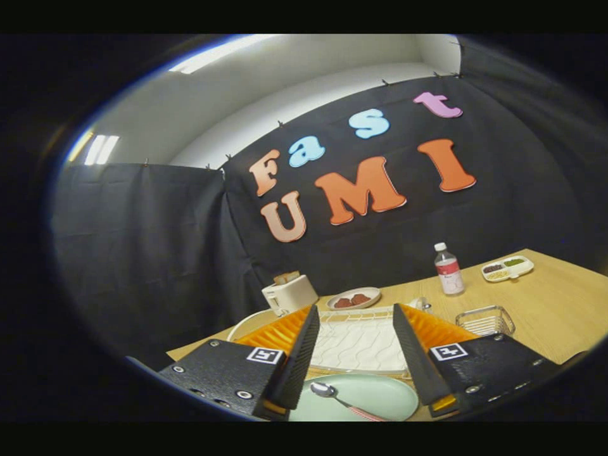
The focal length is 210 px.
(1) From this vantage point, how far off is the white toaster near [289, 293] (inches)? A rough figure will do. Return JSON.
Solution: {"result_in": 28}
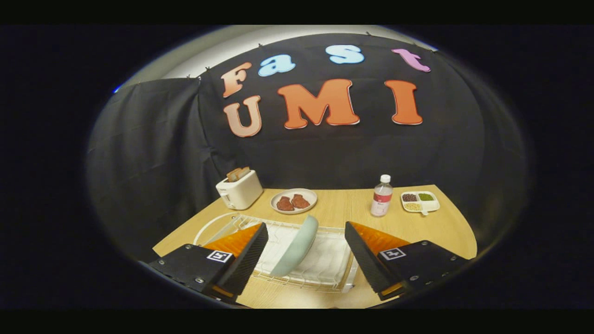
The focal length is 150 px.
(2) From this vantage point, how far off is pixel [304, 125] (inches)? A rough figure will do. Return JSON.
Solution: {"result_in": 24}
